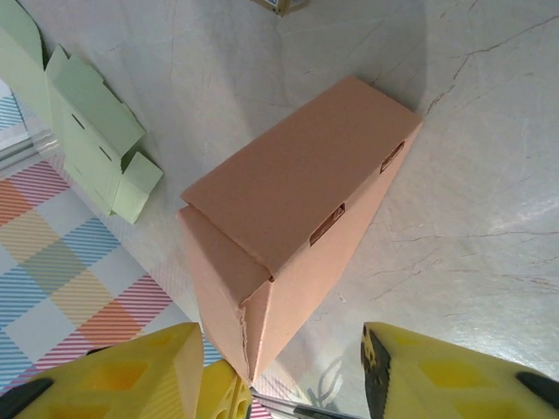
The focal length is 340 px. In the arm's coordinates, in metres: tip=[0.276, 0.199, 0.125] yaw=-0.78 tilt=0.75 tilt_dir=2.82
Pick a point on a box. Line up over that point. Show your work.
Box: pixel (276, 220)
Going straight down, the gripper lands at: (441, 152)
Error right in the picture ~ -0.024 m
Error up in the picture ~ 0.010 m, ignoring height (the point only appears below the landing spot because of the viewpoint)
Picture right, in the arm's axes = (cos(yaw), sin(yaw)) = (cos(-0.78), sin(-0.78)) = (0.711, -0.703)
Picture up, in the arm's axes = (-sin(yaw), cos(yaw)) = (0.703, 0.711)
Move = error right * picture right + error up * picture up = -0.024 * (0.711, -0.703) + 0.010 * (0.703, 0.711) = (-0.010, 0.024) m
New position = tip + move = (0.276, 0.199) + (-0.010, 0.024) = (0.266, 0.223) m
Length of the move = sqrt((-0.010)**2 + 0.024**2) = 0.026 m
Already lined up (within 0.02 m)? 0.026 >= 0.02, so no
